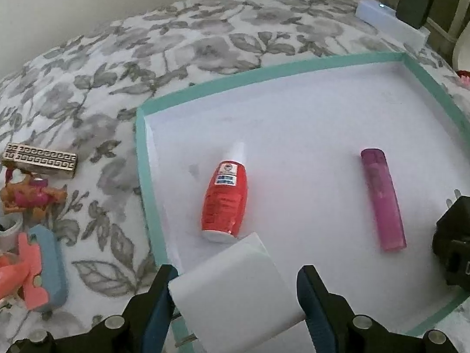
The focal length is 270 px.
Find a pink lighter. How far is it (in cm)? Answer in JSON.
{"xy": [383, 196], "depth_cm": 17.2}
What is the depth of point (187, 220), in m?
0.188
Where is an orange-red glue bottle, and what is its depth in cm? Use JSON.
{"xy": [225, 196], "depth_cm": 17.1}
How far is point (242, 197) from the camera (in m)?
0.174
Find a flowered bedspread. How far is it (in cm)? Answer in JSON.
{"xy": [77, 96], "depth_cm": 27.2}
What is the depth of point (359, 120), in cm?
21.4
